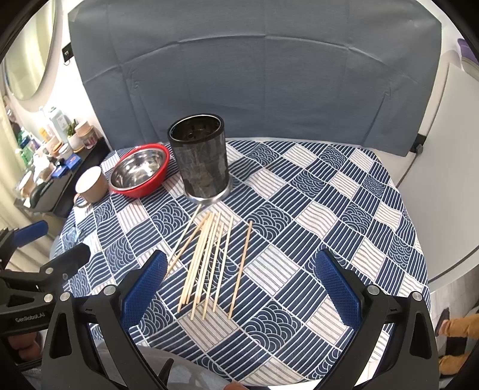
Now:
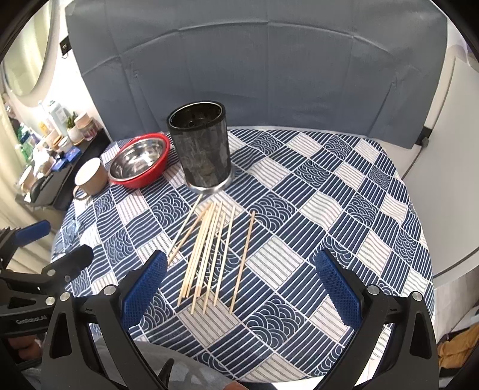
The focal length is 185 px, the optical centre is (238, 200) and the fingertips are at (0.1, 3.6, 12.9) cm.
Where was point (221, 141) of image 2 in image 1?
[219, 154]
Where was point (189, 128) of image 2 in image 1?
[189, 141]
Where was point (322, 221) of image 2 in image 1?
[317, 229]
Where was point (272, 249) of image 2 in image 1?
[269, 257]
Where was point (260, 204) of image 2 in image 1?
[257, 214]
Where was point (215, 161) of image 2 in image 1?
[213, 173]
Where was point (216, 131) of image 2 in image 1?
[215, 144]
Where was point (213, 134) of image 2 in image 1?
[212, 147]
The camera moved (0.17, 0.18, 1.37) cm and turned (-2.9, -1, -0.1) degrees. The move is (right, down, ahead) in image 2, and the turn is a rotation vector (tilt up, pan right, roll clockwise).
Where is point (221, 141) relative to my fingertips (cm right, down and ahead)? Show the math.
Same point in image 1: (219, 154)
Lens distortion: small
Corrected for the turn = (219, 154) rotated by (2.9, 1, 0.1) degrees = (222, 144)
Shift in y = 144 - 141 = 3 px, too small to triangulate
Depth ≈ 31.5 cm
Right of the camera ≈ -3.1 cm
Down from the camera ≈ -10.3 cm
From the fingertips = (right, down, depth) - fingertips = (-3.1, -10.3, 31.5) - (0.1, 3.6, 12.9) = (-3.2, -13.9, 18.6) cm
Is that point where the fingertips would close? no
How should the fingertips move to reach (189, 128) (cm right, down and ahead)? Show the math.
Same point in image 1: (189, 141)
Lens distortion: small
Corrected for the turn = (189, 141) rotated by (2.9, 1, 0.1) degrees = (192, 131)
Shift in x = 192 - 189 = 3 px, too small to triangulate
Depth ≈ 26.5 cm
Right of the camera ≈ -7.7 cm
Down from the camera ≈ -11.1 cm
From the fingertips = (right, down, depth) - fingertips = (-7.7, -11.1, 26.5) - (0.1, 3.6, 12.9) = (-7.8, -14.7, 13.6) cm
Is that point where the fingertips would close? no
